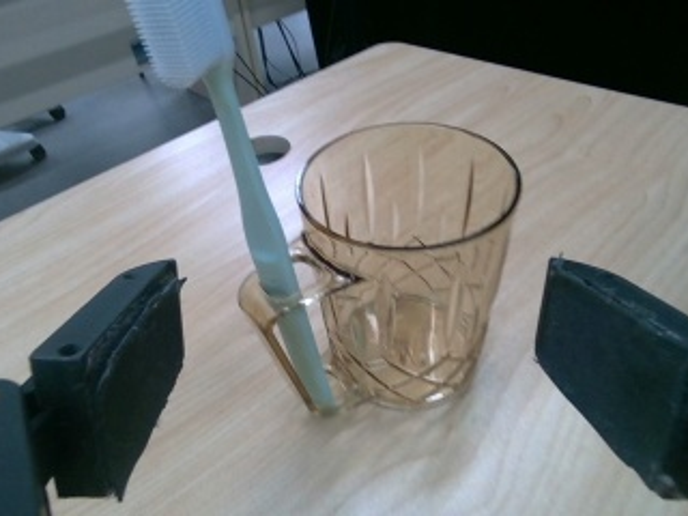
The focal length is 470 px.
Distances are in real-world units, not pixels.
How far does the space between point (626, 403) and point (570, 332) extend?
0.016 meters

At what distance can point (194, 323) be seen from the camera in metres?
0.257

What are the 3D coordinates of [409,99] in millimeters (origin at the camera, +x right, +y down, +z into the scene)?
(60, -146, 437)

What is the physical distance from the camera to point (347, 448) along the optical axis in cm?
19.8

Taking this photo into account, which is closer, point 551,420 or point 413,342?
point 413,342

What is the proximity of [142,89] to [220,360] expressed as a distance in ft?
7.843

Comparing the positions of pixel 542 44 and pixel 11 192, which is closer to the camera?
pixel 542 44

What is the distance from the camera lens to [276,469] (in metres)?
0.194

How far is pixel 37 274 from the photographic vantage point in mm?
300

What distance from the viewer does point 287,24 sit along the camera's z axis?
1.898 m

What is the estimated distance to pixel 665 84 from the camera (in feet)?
3.260

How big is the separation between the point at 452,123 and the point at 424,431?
273mm

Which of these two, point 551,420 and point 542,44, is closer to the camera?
point 551,420

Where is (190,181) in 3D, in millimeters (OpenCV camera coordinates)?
(-124, -61, 368)

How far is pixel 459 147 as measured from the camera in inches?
7.37

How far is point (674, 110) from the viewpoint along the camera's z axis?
1.236 feet

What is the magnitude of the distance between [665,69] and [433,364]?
1.084 metres

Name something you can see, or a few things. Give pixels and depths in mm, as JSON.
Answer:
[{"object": "cup", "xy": [413, 267], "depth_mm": 144}]
